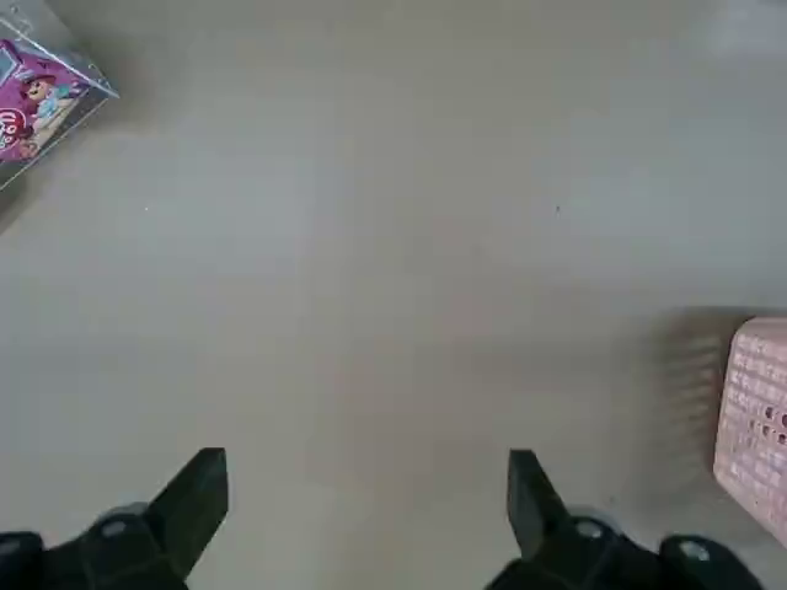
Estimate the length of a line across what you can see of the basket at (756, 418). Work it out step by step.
Actual size ≈ 22.8 cm
Edge pixels: (749, 320), (749, 513)
Size in the image = 513 - 320 = 193 px
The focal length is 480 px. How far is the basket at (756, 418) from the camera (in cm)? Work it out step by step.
Depth = focal length · actual size / size in the image = 480 · 22.8 / 193 = 56.7 cm
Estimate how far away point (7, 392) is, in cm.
61.9
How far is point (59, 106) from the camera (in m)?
0.526
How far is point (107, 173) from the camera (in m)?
0.582
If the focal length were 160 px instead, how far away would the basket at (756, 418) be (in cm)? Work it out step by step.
Depth = focal length · actual size / size in the image = 160 · 22.8 / 193 = 18.9 cm
